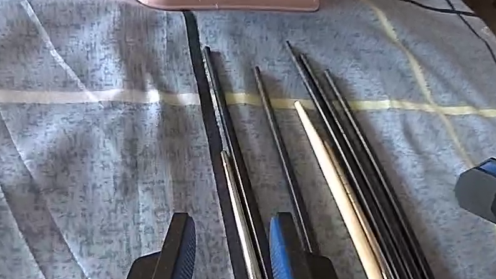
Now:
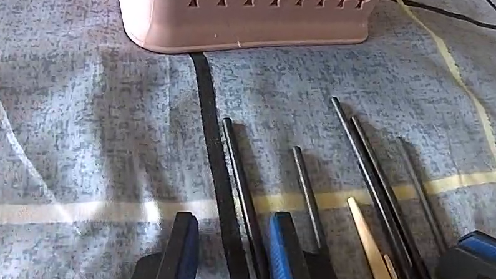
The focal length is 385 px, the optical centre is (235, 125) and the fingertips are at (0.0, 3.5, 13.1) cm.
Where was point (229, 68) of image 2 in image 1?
[209, 19]
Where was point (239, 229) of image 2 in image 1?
[216, 115]
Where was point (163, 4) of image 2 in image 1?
out of view
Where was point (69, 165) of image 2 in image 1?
[96, 69]
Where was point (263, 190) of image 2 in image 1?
[232, 90]
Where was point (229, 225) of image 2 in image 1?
[207, 110]
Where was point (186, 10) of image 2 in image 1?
out of view
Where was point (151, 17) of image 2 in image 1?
out of view
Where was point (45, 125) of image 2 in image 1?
[78, 45]
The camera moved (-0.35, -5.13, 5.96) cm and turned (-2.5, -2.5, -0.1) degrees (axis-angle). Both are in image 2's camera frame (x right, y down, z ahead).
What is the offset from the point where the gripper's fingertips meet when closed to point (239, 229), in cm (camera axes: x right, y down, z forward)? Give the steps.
Same point in image 1: (216, 115)
Lens distortion: small
Corrected for the turn = (216, 115) rotated by (2.5, 2.5, 0.1) degrees = (233, 98)
Parallax in y = 98 - 229 = -131 px
Pixels from centre = 98 - 125 = -27 px
Depth = (focal length × move down - pixels from centre × move ahead) / parallax = (385 × (-5.13) - (-27) × 5.96) / (-131) = (-1975.05 - (-160.92)) / (-131) = -1814.13 / (-131) = 13.8 cm
Right of the camera ≈ 0.2 cm
Down from the camera ≈ 3.9 cm
From the fingertips = (right, down, depth) - fingertips = (0.2, 3.9, 13.8) - (0.0, 3.5, 13.1) = (0.2, 0.4, 0.7) cm
Between the fingers? maybe
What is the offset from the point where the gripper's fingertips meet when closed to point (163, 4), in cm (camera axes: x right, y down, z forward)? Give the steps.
Same point in image 1: out of view, so can't triangulate
Depth by eye ≈ 16.0 cm
Right of the camera ≈ -3.2 cm
Down from the camera ≈ -5.3 cm
From the fingertips = (right, down, depth) - fingertips = (-3.2, -5.3, 16.0) - (0.0, 3.5, 13.1) = (-3.2, -8.8, 2.9) cm
Between the fingers? no
